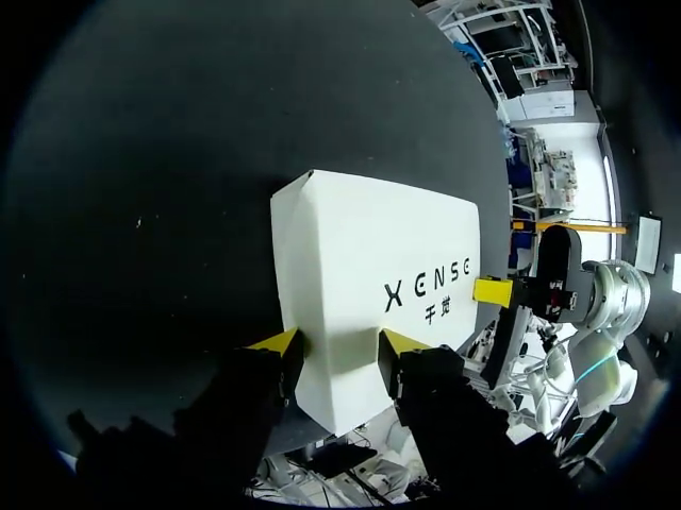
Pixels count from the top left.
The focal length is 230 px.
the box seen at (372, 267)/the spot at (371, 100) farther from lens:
The spot at (371, 100)
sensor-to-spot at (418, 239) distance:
132 millimeters
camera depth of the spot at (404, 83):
185 millimeters
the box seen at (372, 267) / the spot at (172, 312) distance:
103 millimeters
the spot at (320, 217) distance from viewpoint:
90 millimeters
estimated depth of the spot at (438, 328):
161 millimeters
